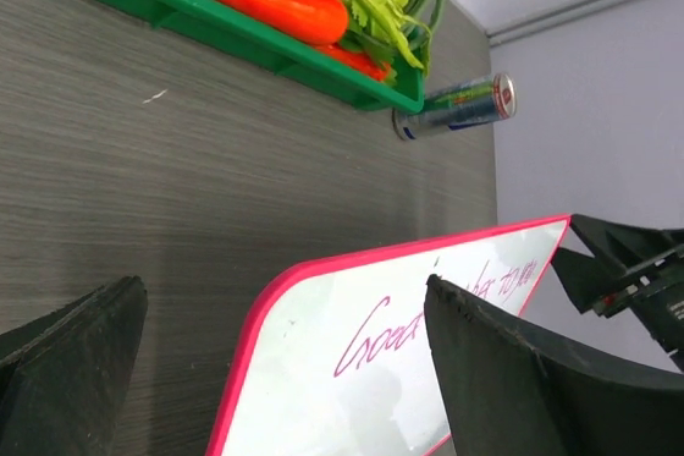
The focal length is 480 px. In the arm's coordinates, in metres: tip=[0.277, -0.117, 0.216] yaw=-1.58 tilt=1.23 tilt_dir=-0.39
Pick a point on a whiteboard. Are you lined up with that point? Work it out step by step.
Whiteboard: pixel (332, 407)
Spot straight below the gripper: (43, 303)
Offset right in the image ≈ 0.122 m
Offset up in the image ≈ -0.061 m
Image right, in the arm's axes = (cos(yaw), sin(yaw)) = (cos(-1.58), sin(-1.58)) = (-0.009, -1.000)
Image up, in the arm's axes = (-sin(yaw), cos(yaw)) = (1.000, -0.009)
Move = offset right × image right + offset up × image up = 0.122 × (-0.009, -1.000) + (-0.061) × (1.000, -0.009) = (-0.062, -0.121) m
Goal = tip + move = (0.277, -0.117) + (-0.062, -0.121) = (0.215, -0.238) m
Length of the move = √((-0.062)² + (-0.121)²) = 0.136 m
Lined up (within 0.02 m)? 0.136 ≥ 0.02, so no
